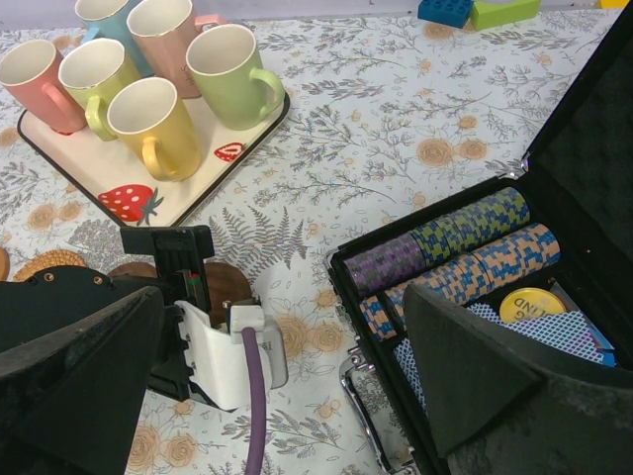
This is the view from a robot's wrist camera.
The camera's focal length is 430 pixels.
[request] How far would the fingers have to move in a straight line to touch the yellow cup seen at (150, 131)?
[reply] 0.34m
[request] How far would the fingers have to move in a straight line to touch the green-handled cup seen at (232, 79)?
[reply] 0.37m
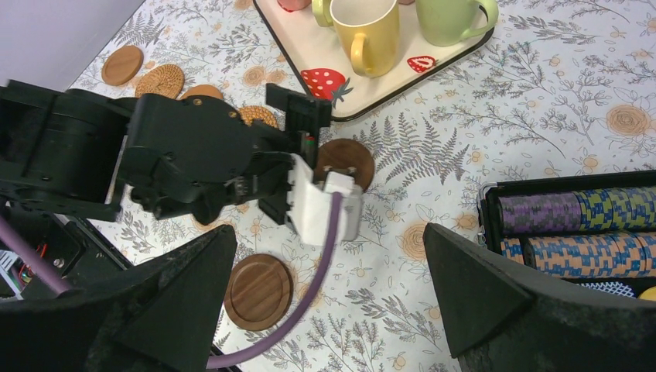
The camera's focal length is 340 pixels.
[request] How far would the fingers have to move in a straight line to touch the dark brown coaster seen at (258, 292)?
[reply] 0.29m
